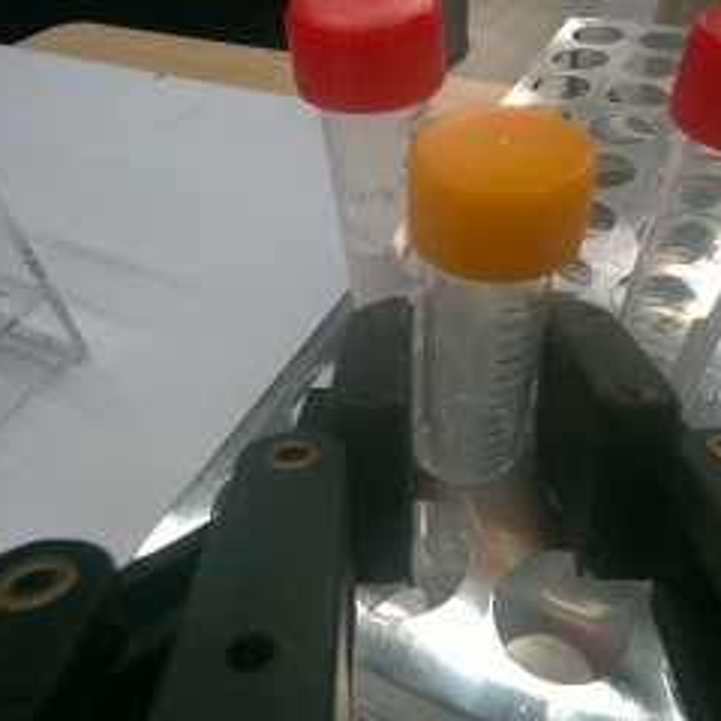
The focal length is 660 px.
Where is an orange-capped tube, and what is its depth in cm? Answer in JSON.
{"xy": [503, 160], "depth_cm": 6.4}
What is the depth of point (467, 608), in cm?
9.1
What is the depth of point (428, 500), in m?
0.096
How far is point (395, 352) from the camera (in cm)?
7.8
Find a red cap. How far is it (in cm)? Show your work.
Location: (365, 43)
Endpoints: (292, 57), (443, 57)
Span in the image = 443 - 292 = 151 px
Actual span ≈ 2.0 cm
Distance from the camera = focal length × actual span / span in the image = 660 × 2.0 / 151 = 8.7 cm
